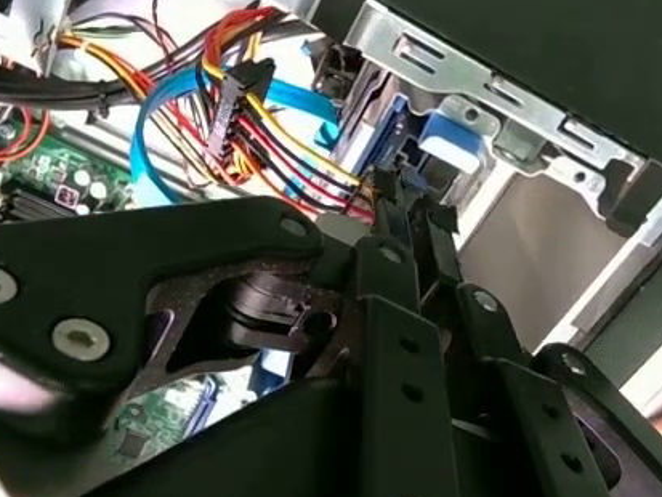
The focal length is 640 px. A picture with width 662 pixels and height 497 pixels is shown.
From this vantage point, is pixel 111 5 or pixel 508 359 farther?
pixel 111 5

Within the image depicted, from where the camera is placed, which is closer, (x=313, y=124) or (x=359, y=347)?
(x=359, y=347)

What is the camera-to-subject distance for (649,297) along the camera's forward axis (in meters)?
0.17

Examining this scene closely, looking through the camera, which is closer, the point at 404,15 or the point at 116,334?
the point at 116,334

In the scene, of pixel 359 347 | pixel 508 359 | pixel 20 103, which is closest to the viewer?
pixel 359 347

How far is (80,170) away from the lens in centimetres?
33.3

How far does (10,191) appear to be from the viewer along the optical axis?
33.8 cm

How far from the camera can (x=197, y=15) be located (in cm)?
30.8

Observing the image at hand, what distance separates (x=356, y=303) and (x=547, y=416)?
0.109ft

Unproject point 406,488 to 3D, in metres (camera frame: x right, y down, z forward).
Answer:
(0.008, 0.025, 0.066)

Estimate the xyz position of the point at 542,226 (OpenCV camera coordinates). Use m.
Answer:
(0.094, -0.010, 0.277)

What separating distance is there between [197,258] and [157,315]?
0.01 meters

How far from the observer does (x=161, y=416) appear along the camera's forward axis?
1.377 ft

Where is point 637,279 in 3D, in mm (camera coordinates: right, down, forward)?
(87, 9, 175)

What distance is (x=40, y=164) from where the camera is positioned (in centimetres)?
34.0

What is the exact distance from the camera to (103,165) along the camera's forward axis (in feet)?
1.11

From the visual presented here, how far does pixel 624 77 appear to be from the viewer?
0.15m

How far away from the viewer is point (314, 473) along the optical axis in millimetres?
74

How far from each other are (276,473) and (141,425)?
0.38 metres

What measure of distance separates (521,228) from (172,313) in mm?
235

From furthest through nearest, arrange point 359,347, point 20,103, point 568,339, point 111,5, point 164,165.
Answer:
point 164,165 > point 111,5 > point 20,103 > point 568,339 > point 359,347

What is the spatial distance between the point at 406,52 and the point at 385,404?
0.10m

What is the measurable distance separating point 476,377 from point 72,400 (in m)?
0.07
